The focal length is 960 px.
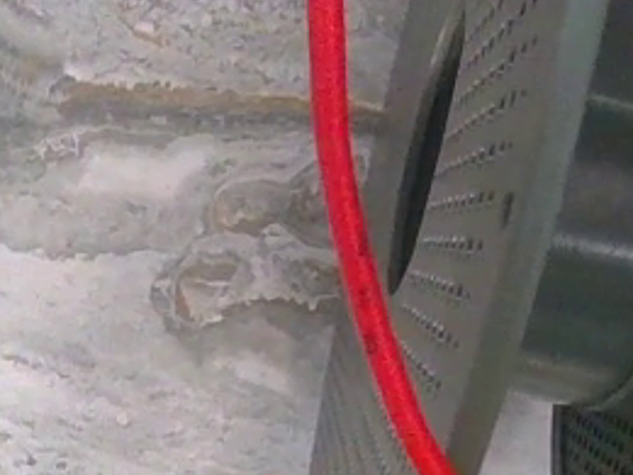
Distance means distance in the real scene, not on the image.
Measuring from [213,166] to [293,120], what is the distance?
2.6 cm

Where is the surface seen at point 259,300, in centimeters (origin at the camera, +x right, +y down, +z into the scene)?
(-1.6, 1.8, 27.3)

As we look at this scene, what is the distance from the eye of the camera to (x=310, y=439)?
27.3 cm

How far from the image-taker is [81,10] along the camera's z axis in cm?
27.2

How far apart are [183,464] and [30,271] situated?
6.8 centimetres

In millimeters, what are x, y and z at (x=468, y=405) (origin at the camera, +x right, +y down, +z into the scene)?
(14, 16, 88)

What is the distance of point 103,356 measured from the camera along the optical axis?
0.272 meters

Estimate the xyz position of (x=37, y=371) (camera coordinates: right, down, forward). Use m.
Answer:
(-0.077, 0.037, 0.271)

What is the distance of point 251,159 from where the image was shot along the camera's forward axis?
27.3 centimetres

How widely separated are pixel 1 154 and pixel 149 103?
43 mm

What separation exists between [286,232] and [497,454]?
89 mm

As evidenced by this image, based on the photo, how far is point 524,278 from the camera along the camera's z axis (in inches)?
3.28

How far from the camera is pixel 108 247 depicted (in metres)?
0.272

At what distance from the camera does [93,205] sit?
10.71 inches

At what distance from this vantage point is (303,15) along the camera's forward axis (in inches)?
10.80

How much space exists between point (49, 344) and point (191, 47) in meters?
0.091

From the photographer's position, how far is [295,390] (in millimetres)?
273

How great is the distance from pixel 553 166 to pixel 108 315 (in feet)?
0.683
